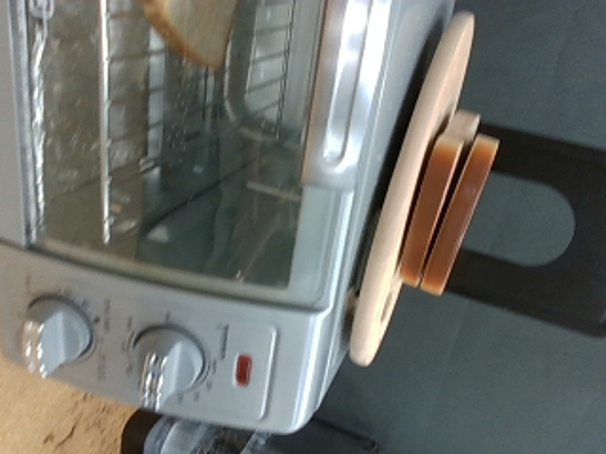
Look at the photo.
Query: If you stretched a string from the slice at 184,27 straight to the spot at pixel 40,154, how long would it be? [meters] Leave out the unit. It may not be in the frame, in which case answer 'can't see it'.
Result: 0.095
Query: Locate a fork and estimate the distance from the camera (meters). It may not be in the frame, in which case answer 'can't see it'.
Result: can't see it
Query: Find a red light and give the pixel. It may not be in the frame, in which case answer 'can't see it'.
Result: 243,367
